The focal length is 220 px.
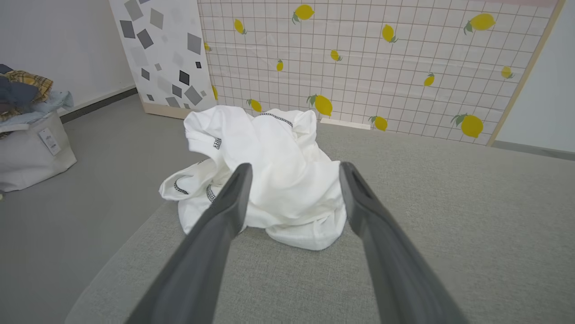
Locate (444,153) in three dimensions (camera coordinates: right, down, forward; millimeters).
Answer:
(281, -1, 389)

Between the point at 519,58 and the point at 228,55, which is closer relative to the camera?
the point at 519,58

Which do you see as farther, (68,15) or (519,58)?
(68,15)

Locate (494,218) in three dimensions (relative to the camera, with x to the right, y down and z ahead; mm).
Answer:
(256, 80, 261)

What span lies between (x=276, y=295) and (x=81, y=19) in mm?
1918

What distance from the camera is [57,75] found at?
1.256 m

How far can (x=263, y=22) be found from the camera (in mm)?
884

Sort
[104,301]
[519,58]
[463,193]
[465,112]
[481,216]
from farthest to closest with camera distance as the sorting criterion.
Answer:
[465,112] > [519,58] > [463,193] > [481,216] > [104,301]

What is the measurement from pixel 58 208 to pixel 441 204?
3.997 feet

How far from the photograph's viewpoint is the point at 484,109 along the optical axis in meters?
0.799

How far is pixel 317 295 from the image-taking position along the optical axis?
20.4 cm

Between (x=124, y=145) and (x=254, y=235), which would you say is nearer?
(x=254, y=235)

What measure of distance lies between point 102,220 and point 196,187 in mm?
755

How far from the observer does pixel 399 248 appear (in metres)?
0.063

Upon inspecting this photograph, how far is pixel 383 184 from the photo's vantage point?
0.317 metres

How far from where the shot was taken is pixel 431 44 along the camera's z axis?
2.462ft

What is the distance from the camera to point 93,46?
1.385 metres

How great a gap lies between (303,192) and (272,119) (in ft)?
0.397

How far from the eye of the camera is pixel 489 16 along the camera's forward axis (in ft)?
2.170

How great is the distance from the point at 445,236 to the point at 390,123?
0.780m

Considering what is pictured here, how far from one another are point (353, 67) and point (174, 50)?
0.863 m

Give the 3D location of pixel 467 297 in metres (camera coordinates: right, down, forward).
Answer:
(0.167, 0.134, 0.194)

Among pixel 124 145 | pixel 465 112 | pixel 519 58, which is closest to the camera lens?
pixel 519 58
